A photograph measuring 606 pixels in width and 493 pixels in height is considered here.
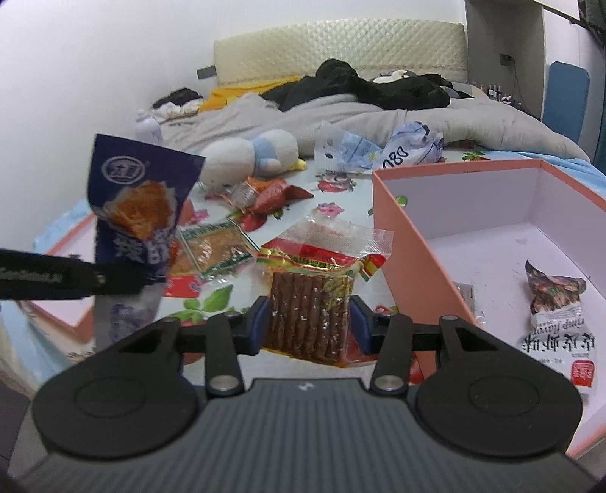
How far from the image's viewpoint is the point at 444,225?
1.232ft

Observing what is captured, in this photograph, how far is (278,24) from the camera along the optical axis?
62.49 inches

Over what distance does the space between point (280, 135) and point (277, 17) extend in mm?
1653

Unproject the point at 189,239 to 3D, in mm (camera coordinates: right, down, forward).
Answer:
(-192, 7, 427)

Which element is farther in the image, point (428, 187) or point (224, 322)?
point (428, 187)

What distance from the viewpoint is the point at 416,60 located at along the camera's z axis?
154.8cm

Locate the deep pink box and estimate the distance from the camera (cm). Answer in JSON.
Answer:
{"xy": [409, 243], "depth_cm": 23.1}

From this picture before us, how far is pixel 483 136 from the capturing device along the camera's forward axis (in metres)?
0.630

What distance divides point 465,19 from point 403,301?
7.083ft

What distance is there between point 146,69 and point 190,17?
1.834ft

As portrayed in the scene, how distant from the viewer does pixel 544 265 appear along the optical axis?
296mm

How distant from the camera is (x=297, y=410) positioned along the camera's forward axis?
48mm

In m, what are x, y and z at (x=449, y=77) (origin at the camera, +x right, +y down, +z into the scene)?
(0.988, -1.100, 1.559)

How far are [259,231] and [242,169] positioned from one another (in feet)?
0.543

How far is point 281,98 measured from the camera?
1079 mm

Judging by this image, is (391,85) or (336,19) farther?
(336,19)

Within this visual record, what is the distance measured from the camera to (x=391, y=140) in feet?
1.772

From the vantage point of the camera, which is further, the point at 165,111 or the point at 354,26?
the point at 165,111
